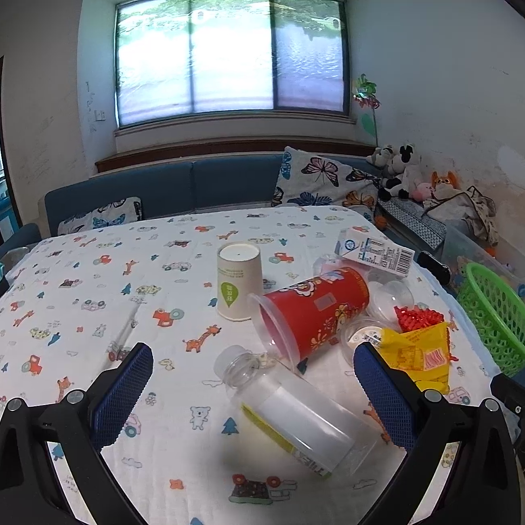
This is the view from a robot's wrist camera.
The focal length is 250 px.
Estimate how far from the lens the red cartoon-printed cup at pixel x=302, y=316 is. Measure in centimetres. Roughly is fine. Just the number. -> 21
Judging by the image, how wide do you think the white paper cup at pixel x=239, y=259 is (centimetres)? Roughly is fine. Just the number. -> 5
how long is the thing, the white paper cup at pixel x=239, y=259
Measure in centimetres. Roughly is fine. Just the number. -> 10
